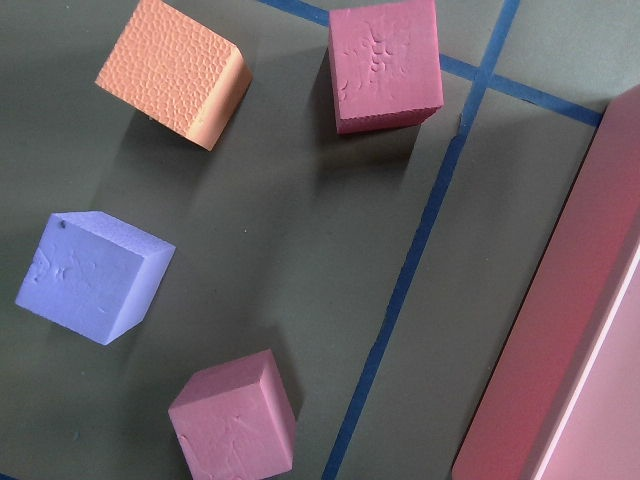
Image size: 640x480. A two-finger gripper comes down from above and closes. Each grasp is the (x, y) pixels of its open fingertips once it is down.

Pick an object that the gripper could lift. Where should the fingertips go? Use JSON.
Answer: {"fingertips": [[114, 207], [131, 340]]}

